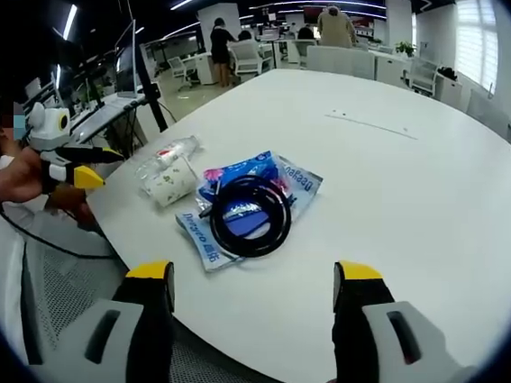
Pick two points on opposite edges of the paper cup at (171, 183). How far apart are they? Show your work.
True size ≈ 5.2 cm
Edges: (163, 171), (180, 197)
Apparent size = √((180 − 163)² + (197 − 171)²) = 31 px
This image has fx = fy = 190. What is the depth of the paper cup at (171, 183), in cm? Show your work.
Distance from the camera = focal length × true size ÷ apparent size = 190 × 5.2 ÷ 31 = 31.9 cm
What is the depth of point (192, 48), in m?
4.36
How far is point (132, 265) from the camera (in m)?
0.24
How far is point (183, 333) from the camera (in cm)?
16.2
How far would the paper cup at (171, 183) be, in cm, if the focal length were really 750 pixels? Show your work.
Distance from the camera = focal length × true size ÷ apparent size = 750 × 5.2 ÷ 31 = 125.8 cm
